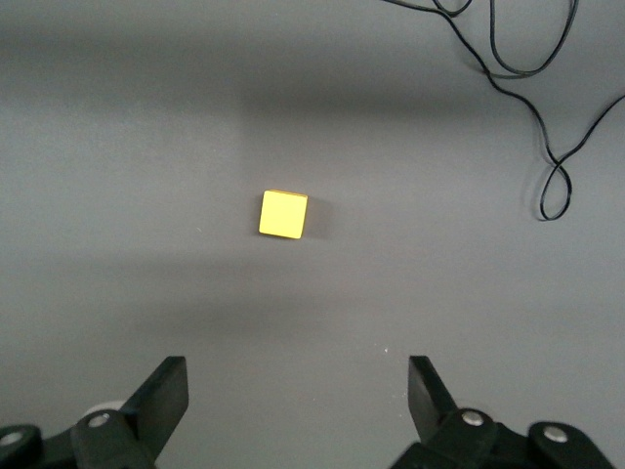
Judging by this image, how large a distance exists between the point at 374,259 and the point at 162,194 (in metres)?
0.290

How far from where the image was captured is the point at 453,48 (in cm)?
46.2

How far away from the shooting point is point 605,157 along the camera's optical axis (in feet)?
1.573

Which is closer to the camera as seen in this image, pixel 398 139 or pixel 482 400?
pixel 398 139

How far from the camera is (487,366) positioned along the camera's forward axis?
52.5 cm

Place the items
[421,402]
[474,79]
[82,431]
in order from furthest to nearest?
1. [474,79]
2. [421,402]
3. [82,431]

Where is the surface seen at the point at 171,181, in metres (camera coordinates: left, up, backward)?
(0.186, 0.071, -0.488)

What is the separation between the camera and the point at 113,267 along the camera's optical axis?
1.659ft

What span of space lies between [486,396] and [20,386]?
2.177 ft

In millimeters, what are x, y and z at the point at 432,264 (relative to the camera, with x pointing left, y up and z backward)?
(-156, -38, -503)

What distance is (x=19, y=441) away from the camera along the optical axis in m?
0.096

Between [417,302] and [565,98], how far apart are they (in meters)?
0.319

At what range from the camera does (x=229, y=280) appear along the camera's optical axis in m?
0.508

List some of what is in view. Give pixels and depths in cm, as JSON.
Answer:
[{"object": "block", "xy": [283, 214], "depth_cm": 44.4}]

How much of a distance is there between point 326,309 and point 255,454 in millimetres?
247

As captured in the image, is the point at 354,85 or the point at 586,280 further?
the point at 586,280

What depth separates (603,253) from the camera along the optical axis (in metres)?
0.499

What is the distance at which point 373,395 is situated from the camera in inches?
20.99
